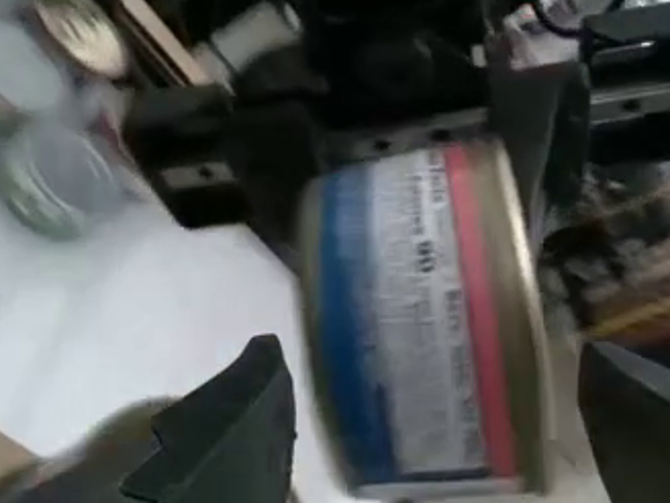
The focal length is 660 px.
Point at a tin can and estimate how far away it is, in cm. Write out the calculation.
Location: (423, 311)
Endpoints: (400, 155), (449, 493)
Apparent size = √((449 − 400)² + (493 − 155)²) = 342 px
True size ≈ 7.2 cm
Distance from the camera = focal length × true size ÷ apparent size = 660 × 7.2 ÷ 342 = 13.9 cm
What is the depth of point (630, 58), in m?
0.202
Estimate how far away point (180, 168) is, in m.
0.220
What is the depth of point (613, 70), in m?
0.206
